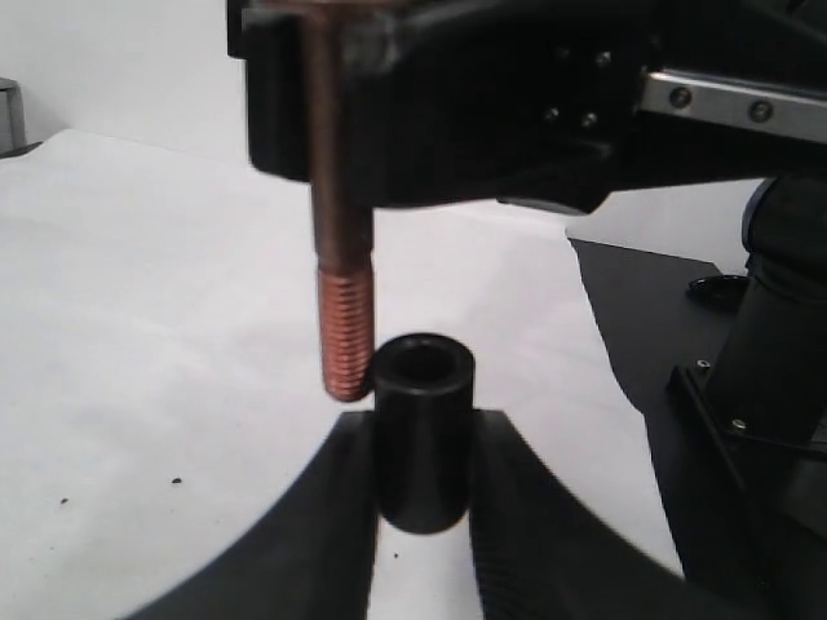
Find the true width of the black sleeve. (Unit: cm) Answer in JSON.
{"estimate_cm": 1.7}

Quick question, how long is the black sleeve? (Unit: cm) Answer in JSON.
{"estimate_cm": 3.5}

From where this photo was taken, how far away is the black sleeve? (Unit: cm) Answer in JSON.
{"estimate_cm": 10.6}

